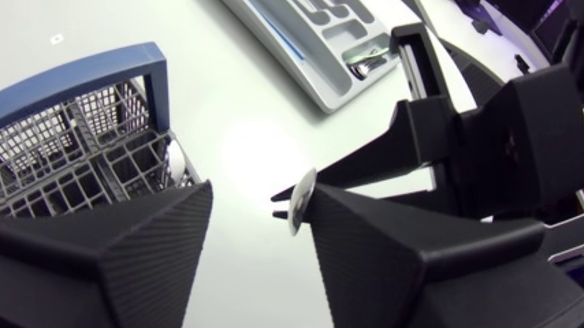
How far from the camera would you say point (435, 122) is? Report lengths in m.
About 0.130 metres
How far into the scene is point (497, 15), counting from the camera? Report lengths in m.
About 1.312 metres
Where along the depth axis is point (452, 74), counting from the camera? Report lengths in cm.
About 70.6 centimetres
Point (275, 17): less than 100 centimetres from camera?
Yep
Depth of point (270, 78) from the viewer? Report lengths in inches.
About 17.7 inches
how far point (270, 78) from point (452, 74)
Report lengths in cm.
About 52.9 centimetres
